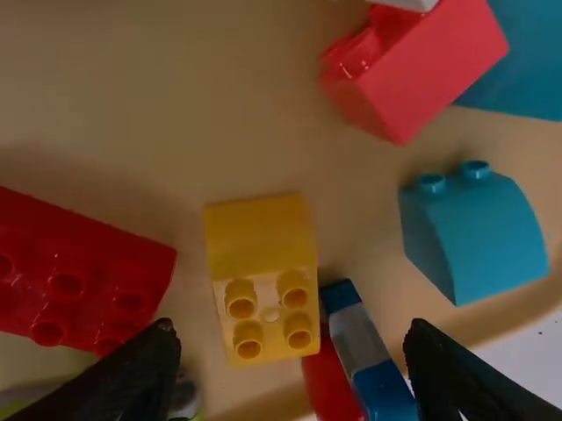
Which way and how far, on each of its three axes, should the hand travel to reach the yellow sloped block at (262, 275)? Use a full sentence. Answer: The move that takes the tool tip to the yellow sloped block at (262, 275), in its own frame, is 8 millimeters left, 13 millimeters up and 11 millimeters forward.
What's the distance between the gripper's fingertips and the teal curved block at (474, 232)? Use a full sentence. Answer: The straight-line distance between the gripper tips and the teal curved block at (474, 232) is 64 millimeters.
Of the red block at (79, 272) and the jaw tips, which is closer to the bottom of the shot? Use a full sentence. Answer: The jaw tips are nearer the bottom of the shot than the red block at (79, 272).
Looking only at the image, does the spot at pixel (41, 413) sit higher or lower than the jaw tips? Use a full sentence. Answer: The spot at pixel (41, 413) is lower in the image.
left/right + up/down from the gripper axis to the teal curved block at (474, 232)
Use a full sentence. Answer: To line the gripper up with the teal curved block at (474, 232) in its own frame, it should move 56 millimeters right and 22 millimeters up.
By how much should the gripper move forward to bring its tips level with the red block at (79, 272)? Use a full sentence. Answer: In the gripper's forward direction, the gap from the tips to the red block at (79, 272) measures 5 millimeters.
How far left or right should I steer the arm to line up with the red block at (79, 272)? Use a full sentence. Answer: The side-to-side move that centers the gripper on the red block at (79, 272) is 57 millimeters left.
